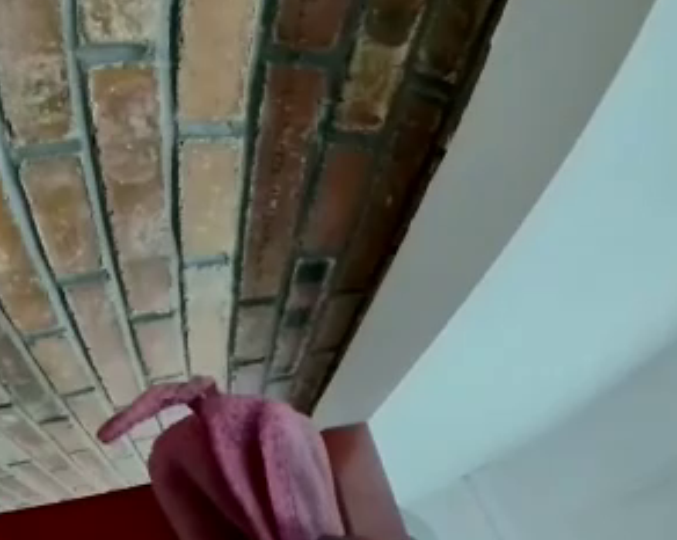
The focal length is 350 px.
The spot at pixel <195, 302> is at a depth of 13.9 in.
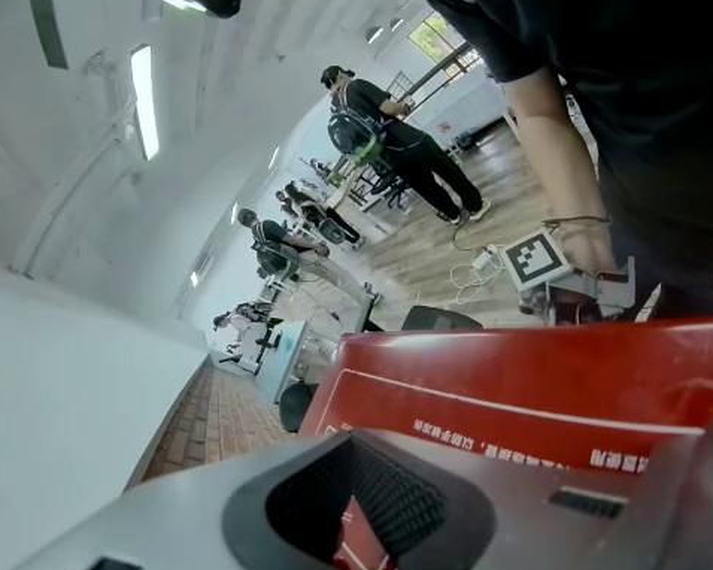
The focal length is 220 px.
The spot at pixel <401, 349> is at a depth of 5.1 in.
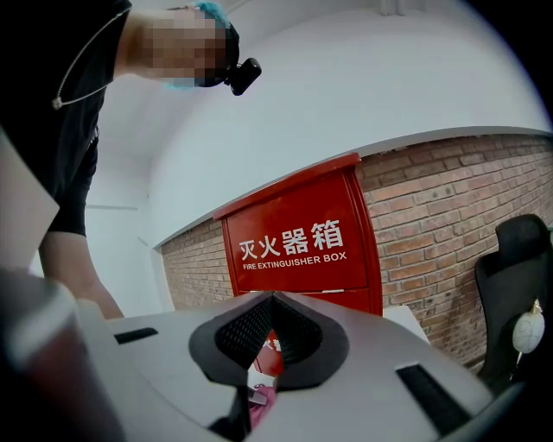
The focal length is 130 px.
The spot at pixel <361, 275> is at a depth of 7.0 in.
